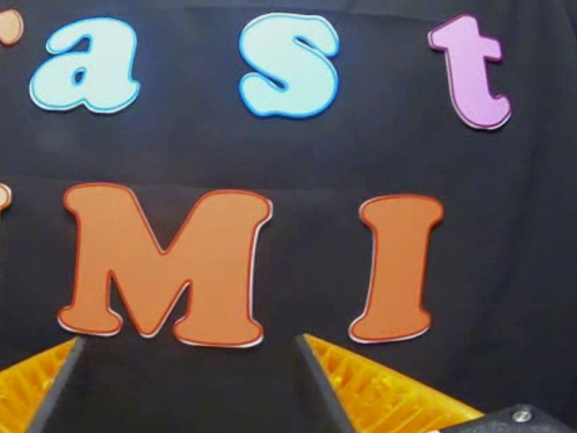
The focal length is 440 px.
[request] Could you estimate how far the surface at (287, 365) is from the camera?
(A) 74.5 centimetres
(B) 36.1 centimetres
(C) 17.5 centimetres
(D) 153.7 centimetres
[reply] A
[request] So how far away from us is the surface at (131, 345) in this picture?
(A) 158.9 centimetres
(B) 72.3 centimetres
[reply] B
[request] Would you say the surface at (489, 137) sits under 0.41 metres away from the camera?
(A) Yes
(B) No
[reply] B
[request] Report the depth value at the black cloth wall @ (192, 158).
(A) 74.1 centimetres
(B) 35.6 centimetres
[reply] A
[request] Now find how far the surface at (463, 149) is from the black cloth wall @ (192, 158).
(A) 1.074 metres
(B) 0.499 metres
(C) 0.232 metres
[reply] B
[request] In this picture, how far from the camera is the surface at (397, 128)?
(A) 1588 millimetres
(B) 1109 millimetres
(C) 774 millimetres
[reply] C
